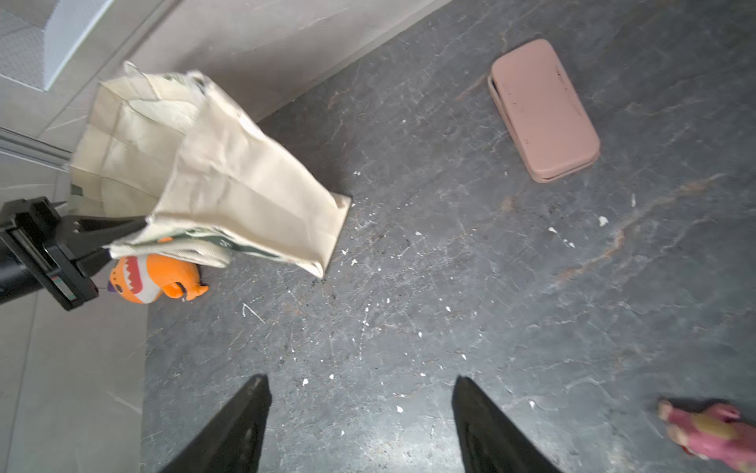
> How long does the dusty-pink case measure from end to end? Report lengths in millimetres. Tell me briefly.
I'd put the dusty-pink case at 171 mm.
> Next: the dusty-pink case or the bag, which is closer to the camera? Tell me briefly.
Should be the bag.
